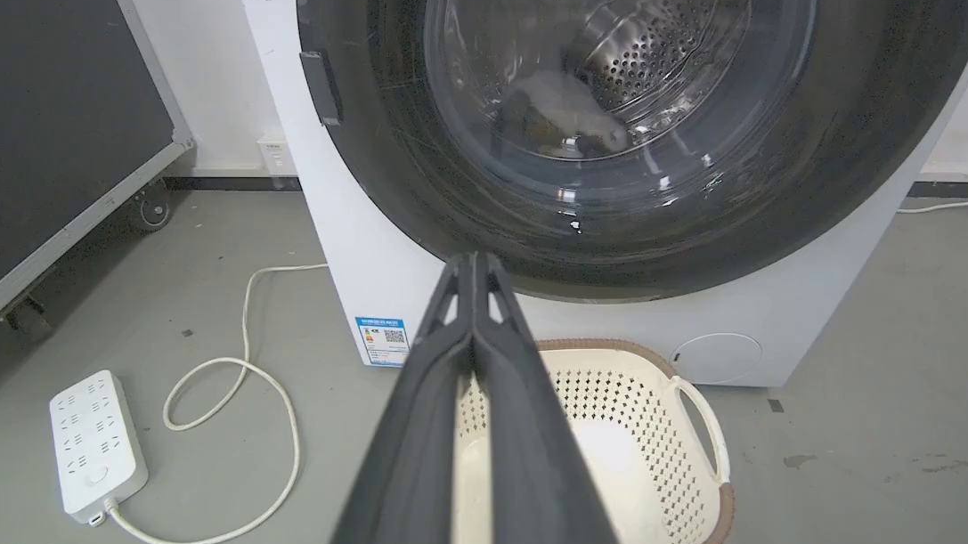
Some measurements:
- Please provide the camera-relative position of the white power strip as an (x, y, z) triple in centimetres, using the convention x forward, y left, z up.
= (56.5, 51.3, -32.0)
